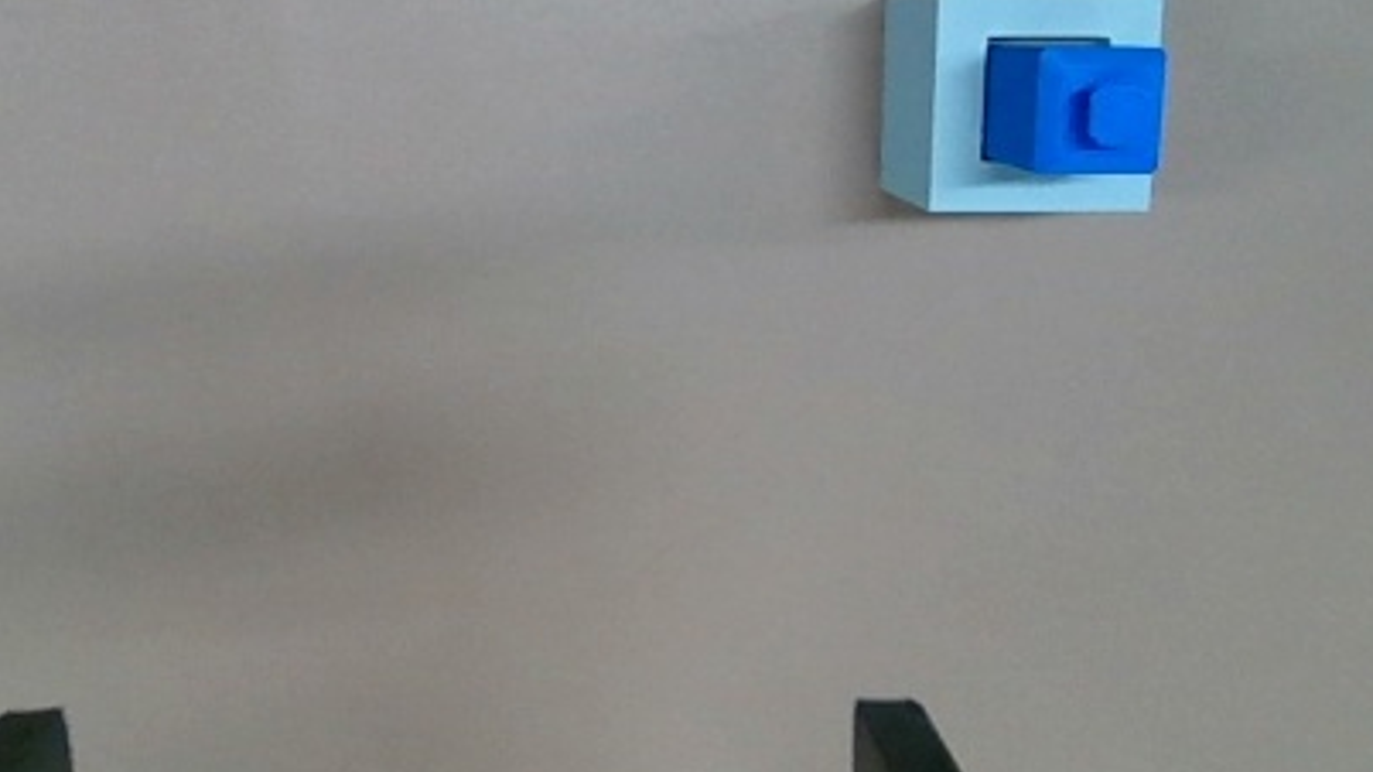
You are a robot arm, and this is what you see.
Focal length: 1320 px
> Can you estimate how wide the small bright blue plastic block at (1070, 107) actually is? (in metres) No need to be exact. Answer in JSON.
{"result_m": 0.06}
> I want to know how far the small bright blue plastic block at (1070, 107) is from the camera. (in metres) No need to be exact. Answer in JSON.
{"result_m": 0.49}
